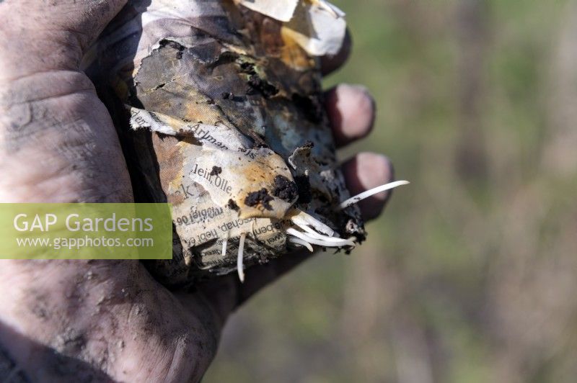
From the camera, how far is the white root at <371, 193>?
A) 10 inches
B) 3 inches
C) 7 inches
D) 4 inches
A
How long is the white root at <371, 193>, as best you can tell?
A) 5 inches
B) 2 inches
C) 3 inches
D) 1 inch
D
